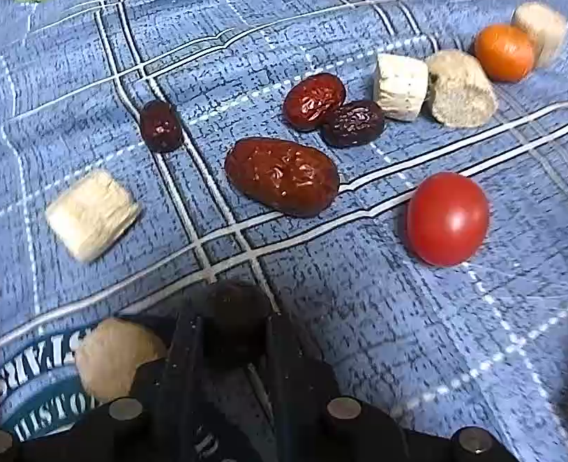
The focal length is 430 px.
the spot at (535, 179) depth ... 7 inches.
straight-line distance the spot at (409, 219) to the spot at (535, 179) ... 3 inches.
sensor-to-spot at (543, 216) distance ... 6 inches.
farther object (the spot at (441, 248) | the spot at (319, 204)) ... The spot at (319, 204).
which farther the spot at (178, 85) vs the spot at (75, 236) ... The spot at (178, 85).
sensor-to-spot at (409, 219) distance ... 6 inches.
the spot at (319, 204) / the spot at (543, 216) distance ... 4 inches.
